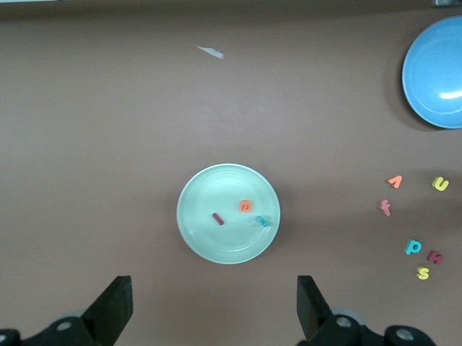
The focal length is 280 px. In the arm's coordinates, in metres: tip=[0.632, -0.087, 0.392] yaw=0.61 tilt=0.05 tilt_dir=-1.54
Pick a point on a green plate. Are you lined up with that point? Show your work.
Green plate: pixel (215, 191)
Going straight down, the gripper lands at: (233, 182)
Gap right in the picture ~ -0.035 m
Gap up in the picture ~ -0.017 m
Picture right, in the arm's axes = (cos(yaw), sin(yaw)) = (cos(0.61), sin(0.61)) = (0.820, 0.573)
Picture up, in the arm's axes = (-sin(yaw), cos(yaw)) = (-0.573, 0.820)
Move = gap right * picture right + gap up * picture up = -0.035 * (0.820, 0.573) + (-0.017) * (-0.573, 0.820) = (-0.019, -0.034) m
New position = tip + move = (0.632, -0.087) + (-0.019, -0.034) = (0.613, -0.121) m
Length of the move = sqrt((-0.019)**2 + (-0.034)**2) = 0.039 m
Lined up (within 0.02 m)? 0.039 >= 0.02, so no
